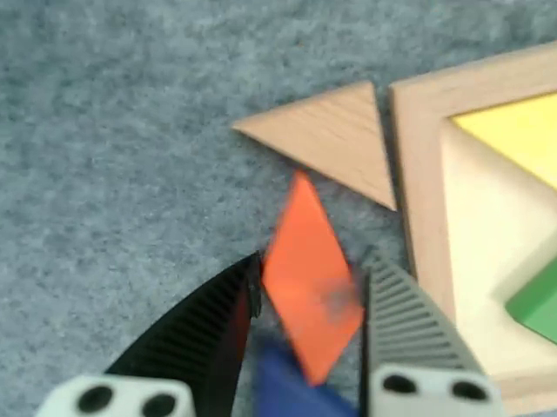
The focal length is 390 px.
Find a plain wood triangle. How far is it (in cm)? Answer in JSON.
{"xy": [329, 130], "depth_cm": 9.6}
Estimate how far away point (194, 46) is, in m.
0.097
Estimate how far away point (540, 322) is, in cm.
11.6
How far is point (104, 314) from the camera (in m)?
0.132
